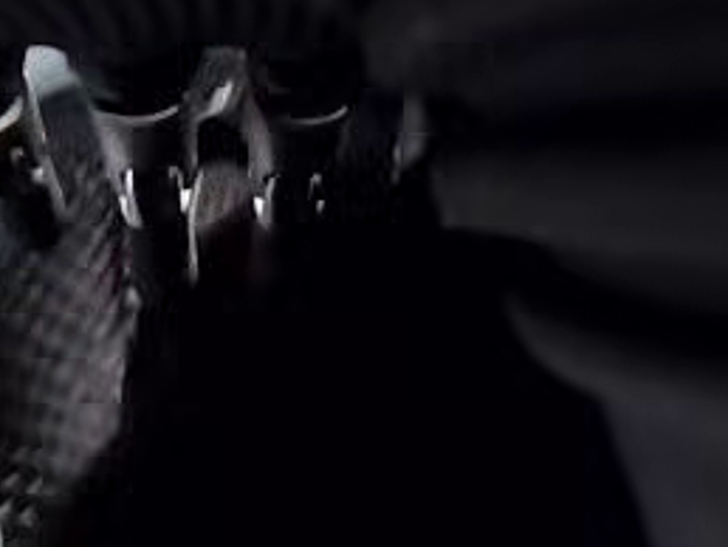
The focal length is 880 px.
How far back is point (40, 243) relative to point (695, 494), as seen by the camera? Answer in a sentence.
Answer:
Along the optical axis, point (40, 243) lies beyond point (695, 494) by 9.2 centimetres.
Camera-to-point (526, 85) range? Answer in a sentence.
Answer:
Point (526, 85) is at a depth of 6.4 centimetres.
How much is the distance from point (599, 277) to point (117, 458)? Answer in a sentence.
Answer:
The actual distance between point (599, 277) and point (117, 458) is close to 11.1 centimetres.
